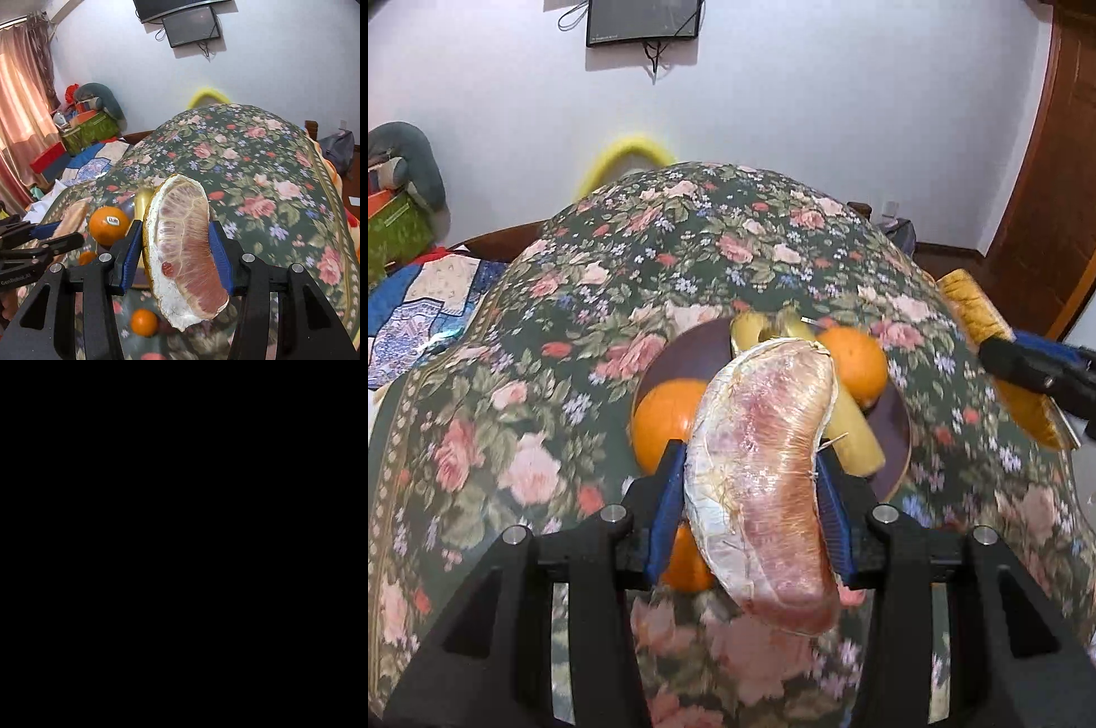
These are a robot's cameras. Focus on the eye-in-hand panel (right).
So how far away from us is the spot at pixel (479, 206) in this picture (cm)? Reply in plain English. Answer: The spot at pixel (479, 206) appears at a camera distance of 108.0cm.
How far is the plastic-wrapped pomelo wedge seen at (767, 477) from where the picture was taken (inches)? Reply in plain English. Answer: Looking through the camera, the plastic-wrapped pomelo wedge seen at (767, 477) is about 3.8in away.
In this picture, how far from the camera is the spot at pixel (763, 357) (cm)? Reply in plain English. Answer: The estimated depth of the spot at pixel (763, 357) from the camera is 11.8cm.
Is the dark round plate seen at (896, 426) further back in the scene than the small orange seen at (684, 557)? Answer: Yes.
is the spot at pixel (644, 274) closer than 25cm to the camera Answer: No.
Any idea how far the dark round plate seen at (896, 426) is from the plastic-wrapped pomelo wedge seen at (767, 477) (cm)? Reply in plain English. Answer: In the real scene, the dark round plate seen at (896, 426) and the plastic-wrapped pomelo wedge seen at (767, 477) are separated by 16.5cm, point to point.
